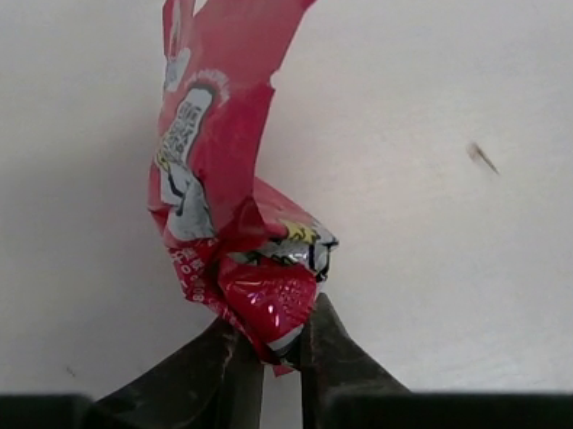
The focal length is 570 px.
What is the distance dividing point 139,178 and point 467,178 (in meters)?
0.09

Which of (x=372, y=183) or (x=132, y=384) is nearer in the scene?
(x=132, y=384)

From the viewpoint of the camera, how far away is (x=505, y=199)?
0.505 ft

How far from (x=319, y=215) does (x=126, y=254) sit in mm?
51

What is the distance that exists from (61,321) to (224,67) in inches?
3.56

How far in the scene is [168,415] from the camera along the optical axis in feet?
0.23

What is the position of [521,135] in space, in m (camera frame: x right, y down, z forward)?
(0.064, -0.021, 0.154)

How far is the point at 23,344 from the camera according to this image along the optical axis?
0.15 meters

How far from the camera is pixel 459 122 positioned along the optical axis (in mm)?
153

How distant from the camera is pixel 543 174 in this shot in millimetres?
154

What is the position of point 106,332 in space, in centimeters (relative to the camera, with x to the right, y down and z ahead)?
(-4.7, 3.1, 14.9)

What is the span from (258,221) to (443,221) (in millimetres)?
66

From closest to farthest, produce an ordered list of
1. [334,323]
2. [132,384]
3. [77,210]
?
[132,384] → [334,323] → [77,210]

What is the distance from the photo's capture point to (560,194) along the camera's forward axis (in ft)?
0.51

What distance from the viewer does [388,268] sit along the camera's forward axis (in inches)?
6.01

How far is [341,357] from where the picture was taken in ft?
0.31
